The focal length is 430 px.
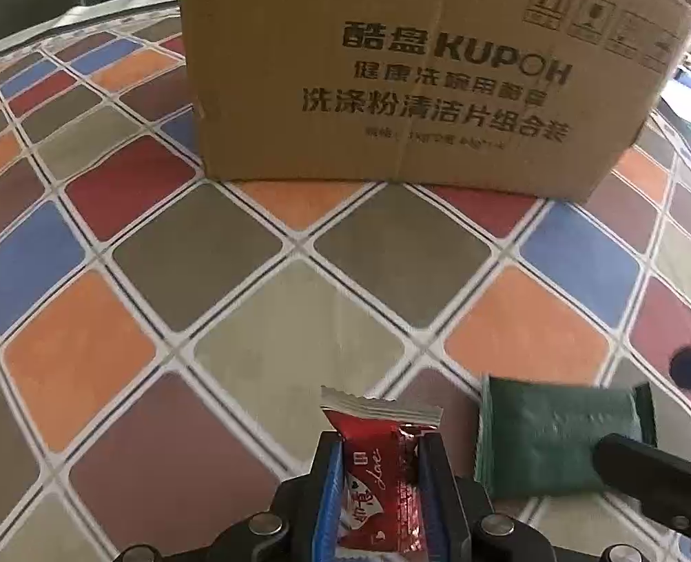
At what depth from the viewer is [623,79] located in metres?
0.154

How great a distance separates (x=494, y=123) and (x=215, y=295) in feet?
0.499

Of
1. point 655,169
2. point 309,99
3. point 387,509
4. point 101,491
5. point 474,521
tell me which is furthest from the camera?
point 655,169

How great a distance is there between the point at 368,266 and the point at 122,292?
0.116 metres

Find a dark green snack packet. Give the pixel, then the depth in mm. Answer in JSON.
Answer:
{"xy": [551, 445], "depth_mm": 139}

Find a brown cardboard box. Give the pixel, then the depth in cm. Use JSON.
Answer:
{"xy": [427, 69], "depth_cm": 16.5}

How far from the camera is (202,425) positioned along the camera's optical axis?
0.147m

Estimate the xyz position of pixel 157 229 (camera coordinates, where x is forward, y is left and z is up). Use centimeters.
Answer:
(20.1, 9.6, 2.8)

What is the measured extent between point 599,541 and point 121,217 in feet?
0.904

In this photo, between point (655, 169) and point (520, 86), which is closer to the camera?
point (520, 86)

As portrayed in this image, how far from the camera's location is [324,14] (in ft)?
0.466

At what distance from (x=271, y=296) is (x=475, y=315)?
0.296ft

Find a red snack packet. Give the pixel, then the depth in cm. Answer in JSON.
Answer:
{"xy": [380, 476], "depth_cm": 10.7}

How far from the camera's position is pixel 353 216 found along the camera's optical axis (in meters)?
0.212

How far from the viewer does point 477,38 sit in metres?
0.149

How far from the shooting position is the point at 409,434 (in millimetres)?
110

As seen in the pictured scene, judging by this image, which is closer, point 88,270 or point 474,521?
point 474,521

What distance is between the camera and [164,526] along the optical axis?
0.406 ft

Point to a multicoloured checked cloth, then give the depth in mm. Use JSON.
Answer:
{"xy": [124, 338], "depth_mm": 165}

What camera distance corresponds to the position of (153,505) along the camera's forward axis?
128 millimetres

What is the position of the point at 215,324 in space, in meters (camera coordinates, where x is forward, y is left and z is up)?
(0.172, 0.055, -0.017)
